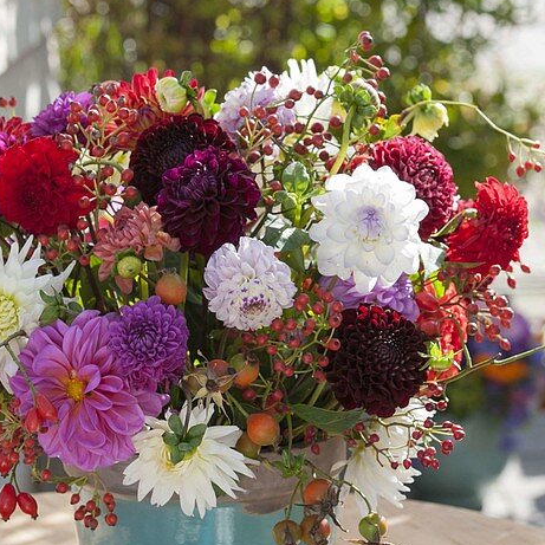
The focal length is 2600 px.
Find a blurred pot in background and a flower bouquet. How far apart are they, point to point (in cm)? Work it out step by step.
Blurred pot in background: pixel (492, 417), depth ~ 367.9 cm
Flower bouquet: pixel (192, 338), depth ~ 182.7 cm
Difference in the image plane ~ 46.0 cm
Depth difference = 367.9 - 182.7 = 185.2 cm
Total distance = sqrt(difference in the image plane**2 + depth difference**2) = sqrt(46.0**2 + 185.2**2) = 190.8 cm
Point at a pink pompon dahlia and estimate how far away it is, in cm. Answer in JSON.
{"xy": [80, 393], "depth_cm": 175.4}
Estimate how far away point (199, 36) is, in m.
4.11
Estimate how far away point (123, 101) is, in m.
1.85
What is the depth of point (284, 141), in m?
1.87
